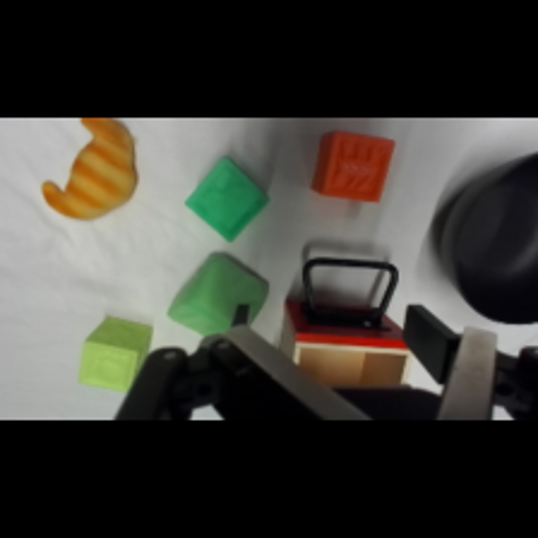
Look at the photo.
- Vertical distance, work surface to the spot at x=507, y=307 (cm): 6
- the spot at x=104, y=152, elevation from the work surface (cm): 2
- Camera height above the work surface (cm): 33
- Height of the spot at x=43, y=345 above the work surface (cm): 0
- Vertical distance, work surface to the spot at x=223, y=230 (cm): 5
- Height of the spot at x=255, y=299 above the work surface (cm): 2
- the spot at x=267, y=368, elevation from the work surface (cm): 25
